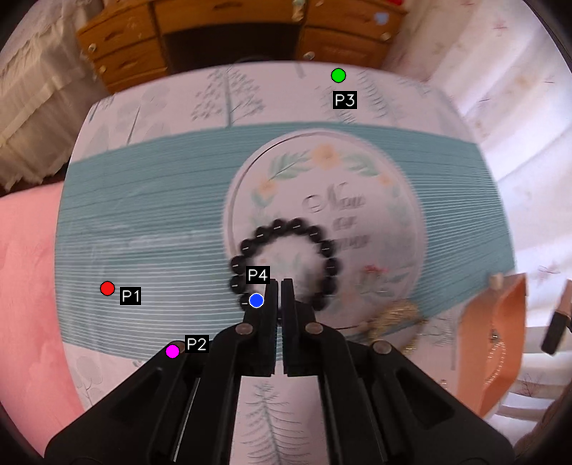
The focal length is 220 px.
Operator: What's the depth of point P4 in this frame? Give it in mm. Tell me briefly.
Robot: About 167 mm from the camera.
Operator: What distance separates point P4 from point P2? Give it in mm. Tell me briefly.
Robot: Approximately 105 mm.
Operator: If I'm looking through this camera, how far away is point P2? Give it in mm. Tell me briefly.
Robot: 64 mm.
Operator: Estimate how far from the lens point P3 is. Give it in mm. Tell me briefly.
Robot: 260 mm from the camera.
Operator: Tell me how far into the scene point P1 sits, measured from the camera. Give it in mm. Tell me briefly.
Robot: Close to 157 mm.
